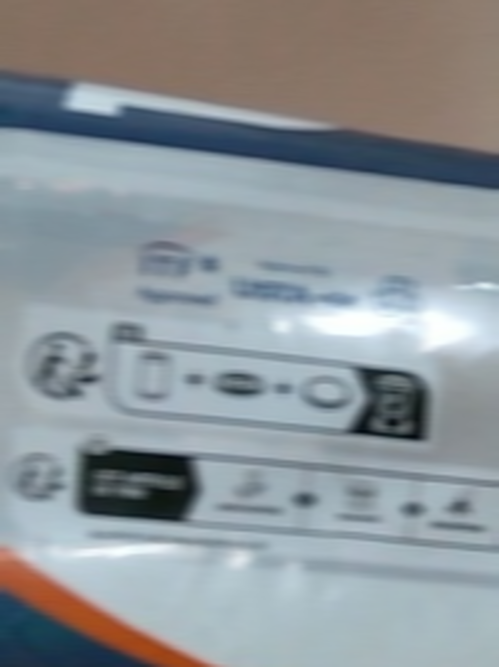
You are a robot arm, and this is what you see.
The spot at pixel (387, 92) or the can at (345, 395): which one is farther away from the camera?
the spot at pixel (387, 92)
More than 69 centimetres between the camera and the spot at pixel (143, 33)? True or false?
false
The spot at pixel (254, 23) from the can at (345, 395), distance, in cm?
approximately 22.5 centimetres
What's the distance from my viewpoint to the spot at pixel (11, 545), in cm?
approximately 9.4 centimetres
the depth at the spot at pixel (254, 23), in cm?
approximately 29.7 centimetres
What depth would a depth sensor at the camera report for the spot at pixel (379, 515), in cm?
approximately 9.7 centimetres
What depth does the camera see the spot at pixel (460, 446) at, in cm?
approximately 9.7 centimetres
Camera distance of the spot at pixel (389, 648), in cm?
approximately 9.9 centimetres
